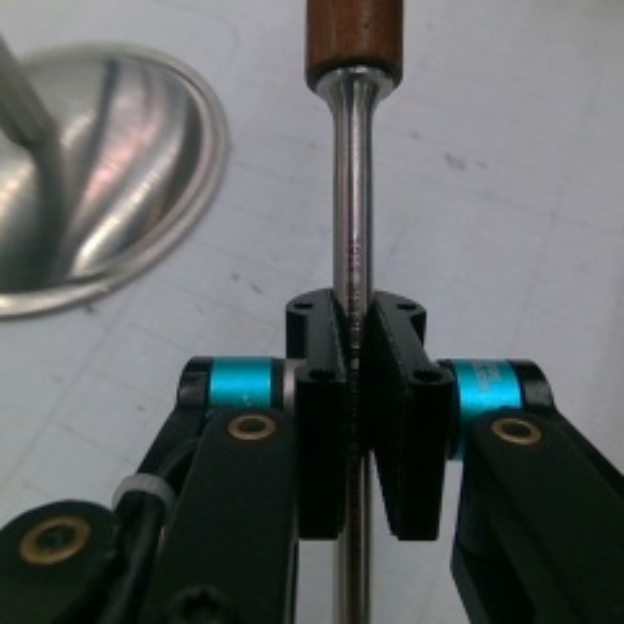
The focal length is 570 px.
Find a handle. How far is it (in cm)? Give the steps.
Pixel: (354, 27)
Endpoints: (308, 45), (401, 45)
Size in the image = 401 - 308 = 93 px
Real size: about 1.9 cm
Distance = focal length * real size / size in the image = 570 * 1.9 / 93 = 11.6 cm
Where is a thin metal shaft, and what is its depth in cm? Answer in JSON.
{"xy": [354, 87], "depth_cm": 11.5}
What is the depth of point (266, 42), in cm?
26.2
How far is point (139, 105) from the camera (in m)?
0.24
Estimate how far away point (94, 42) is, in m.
0.27
